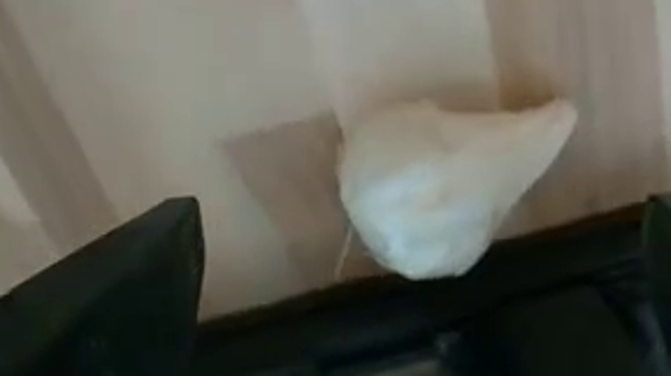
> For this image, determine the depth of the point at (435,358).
220 mm
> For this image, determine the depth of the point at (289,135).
198 mm
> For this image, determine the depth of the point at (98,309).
76 mm
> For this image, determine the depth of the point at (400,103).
193 mm
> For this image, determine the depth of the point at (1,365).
64 mm
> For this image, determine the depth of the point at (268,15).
179 mm
